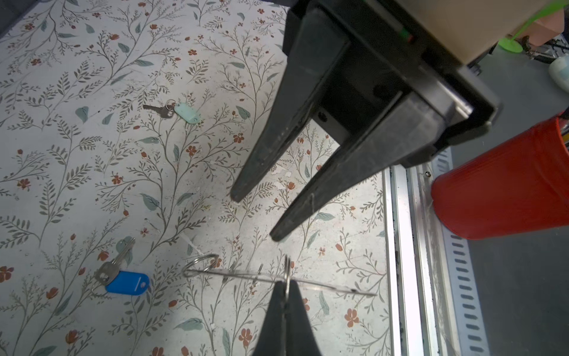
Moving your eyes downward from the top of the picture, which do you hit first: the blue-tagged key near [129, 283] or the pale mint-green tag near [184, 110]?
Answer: the pale mint-green tag
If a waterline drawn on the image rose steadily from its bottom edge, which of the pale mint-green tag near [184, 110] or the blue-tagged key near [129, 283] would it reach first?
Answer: the blue-tagged key
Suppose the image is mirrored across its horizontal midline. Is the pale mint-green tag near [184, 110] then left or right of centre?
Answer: left
